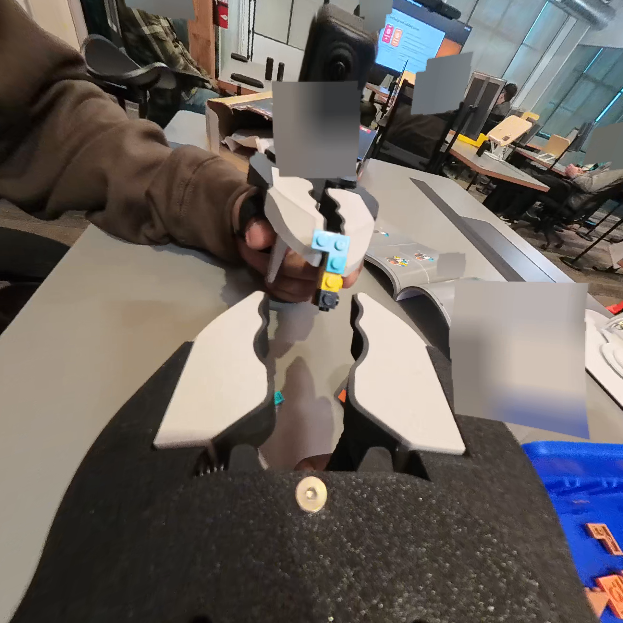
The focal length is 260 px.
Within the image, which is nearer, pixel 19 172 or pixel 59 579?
pixel 59 579

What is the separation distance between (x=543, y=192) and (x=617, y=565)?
4.13 metres

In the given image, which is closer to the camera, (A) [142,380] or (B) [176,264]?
(A) [142,380]

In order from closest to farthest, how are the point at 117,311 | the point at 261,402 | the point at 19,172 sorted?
the point at 261,402 → the point at 117,311 → the point at 19,172

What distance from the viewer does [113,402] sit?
0.16 meters

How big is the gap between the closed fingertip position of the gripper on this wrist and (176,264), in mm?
179

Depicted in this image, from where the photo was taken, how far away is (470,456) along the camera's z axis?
0.06 m

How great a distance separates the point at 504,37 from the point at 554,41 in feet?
3.09

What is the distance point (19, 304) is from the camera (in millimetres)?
269

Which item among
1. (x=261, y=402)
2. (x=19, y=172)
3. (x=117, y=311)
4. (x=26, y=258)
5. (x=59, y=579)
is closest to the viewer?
(x=59, y=579)

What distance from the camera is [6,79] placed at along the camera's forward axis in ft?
0.65

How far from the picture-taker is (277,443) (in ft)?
0.56

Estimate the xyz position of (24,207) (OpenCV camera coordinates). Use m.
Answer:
(-0.278, -0.100, 0.253)

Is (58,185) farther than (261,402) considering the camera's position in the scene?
Yes

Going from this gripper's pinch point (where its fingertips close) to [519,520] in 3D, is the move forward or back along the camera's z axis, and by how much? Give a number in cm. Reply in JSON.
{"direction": "back", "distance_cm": 9.4}

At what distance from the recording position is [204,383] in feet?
0.25

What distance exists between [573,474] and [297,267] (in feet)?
0.61

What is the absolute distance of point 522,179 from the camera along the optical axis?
6.683 feet

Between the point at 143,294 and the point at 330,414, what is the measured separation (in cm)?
18.5

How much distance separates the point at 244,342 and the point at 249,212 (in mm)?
105

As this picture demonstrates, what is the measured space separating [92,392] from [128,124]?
0.778 ft

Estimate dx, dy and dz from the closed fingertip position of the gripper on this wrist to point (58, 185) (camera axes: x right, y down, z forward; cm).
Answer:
(-23.4, -10.9, 9.8)

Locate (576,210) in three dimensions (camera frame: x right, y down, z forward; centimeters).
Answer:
(288.2, -109.7, 284.7)

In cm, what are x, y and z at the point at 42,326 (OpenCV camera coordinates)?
(-18.9, 1.0, 18.4)

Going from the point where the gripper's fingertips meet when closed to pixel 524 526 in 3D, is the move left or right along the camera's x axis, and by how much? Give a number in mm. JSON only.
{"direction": "right", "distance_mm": 41}

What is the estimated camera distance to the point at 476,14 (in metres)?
4.70

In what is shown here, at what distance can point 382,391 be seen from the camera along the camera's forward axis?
0.250ft
